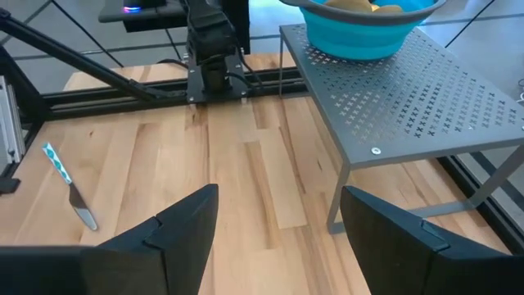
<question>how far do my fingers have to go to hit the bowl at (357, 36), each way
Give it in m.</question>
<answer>right: 0.110, up: 0.071, forward: 0.260</answer>
